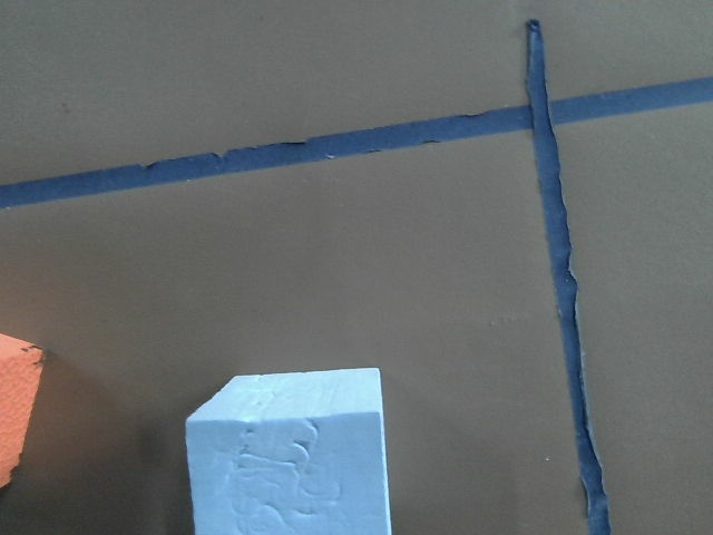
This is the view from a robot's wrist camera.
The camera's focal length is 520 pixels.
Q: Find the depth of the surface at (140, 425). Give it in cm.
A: Approx. 21.9 cm
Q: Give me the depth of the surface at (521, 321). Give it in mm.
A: Approx. 215 mm
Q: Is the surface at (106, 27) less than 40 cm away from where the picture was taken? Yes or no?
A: Yes
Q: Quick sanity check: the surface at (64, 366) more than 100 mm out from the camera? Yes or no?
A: Yes
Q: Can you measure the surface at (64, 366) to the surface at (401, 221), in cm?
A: Approx. 15.5 cm
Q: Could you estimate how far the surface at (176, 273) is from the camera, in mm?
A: Approx. 217 mm
